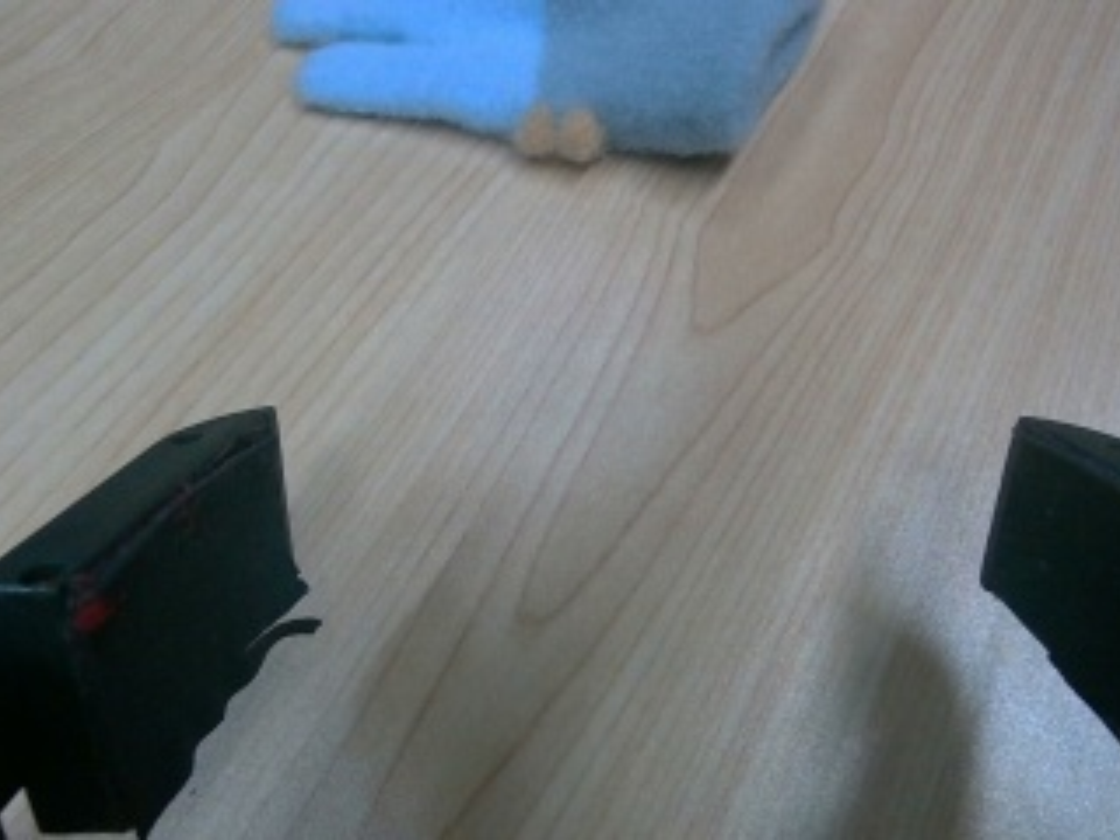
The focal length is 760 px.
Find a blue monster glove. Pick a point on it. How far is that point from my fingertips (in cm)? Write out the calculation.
Where the fingertips would meet: pixel (631, 471), depth ≈ 11.4 cm
Blue monster glove: pixel (579, 78), depth ≈ 15.4 cm
Forward = object depth − fingertip depth = 15.4 − 11.4 = 4.0 cm
Right of the fingertips ≈ -0.7 cm
Down from the fingertips ≈ -7.7 cm
Straight-line distance = √(forward² + right² + down²) = √(4.0² + (-0.7)² + (-7.7)²) = 8.7 cm
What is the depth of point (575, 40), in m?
0.157
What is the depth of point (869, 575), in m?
0.111
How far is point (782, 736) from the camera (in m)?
0.101
